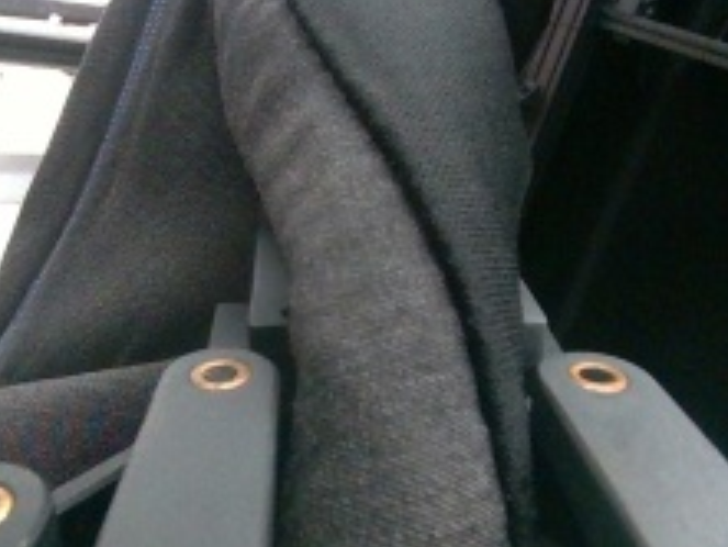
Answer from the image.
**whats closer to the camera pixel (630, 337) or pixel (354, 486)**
Pixel (354, 486)

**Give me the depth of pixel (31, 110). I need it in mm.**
1572 millimetres

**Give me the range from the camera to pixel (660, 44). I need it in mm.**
1336 millimetres

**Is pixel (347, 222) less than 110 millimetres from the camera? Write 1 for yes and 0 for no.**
1

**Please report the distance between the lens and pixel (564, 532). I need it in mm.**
73 millimetres

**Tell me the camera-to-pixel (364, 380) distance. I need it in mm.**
79 millimetres

